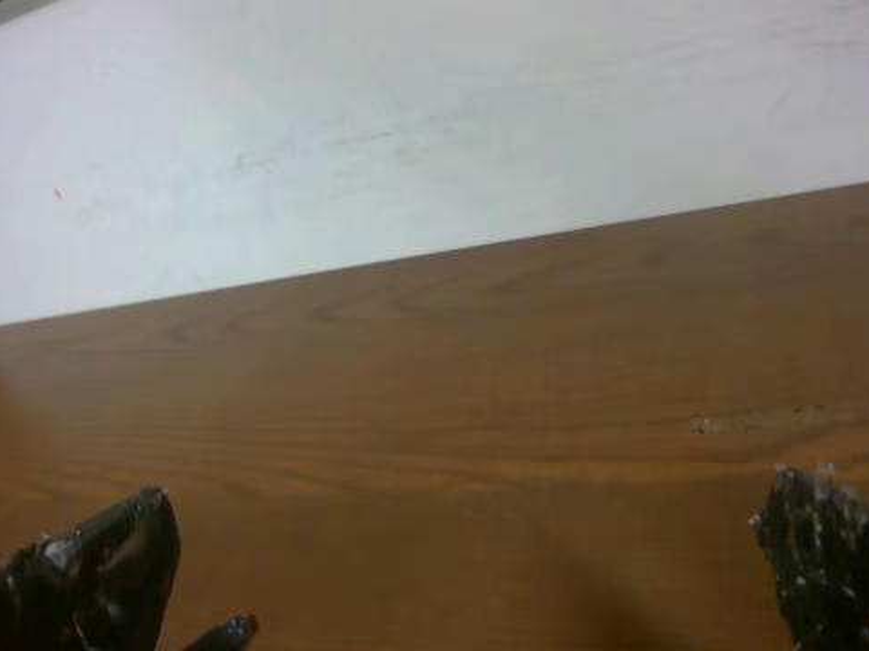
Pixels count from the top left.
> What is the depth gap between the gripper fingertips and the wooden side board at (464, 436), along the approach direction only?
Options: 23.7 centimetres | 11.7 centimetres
23.7 centimetres
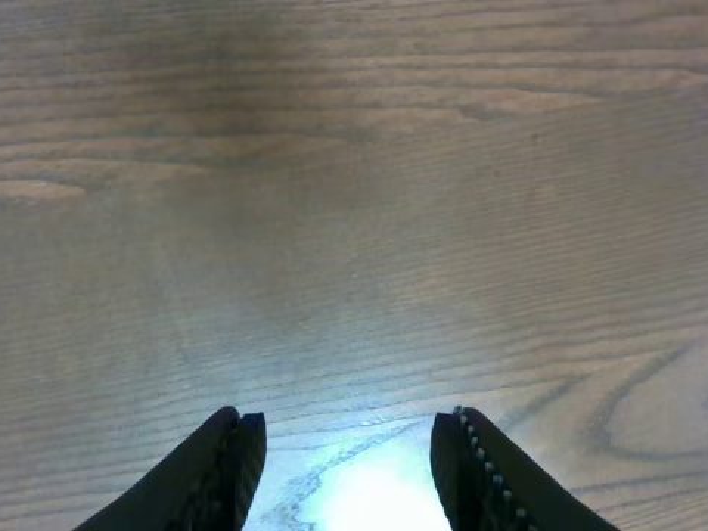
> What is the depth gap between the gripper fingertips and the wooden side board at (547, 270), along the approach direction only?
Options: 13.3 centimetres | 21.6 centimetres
21.6 centimetres
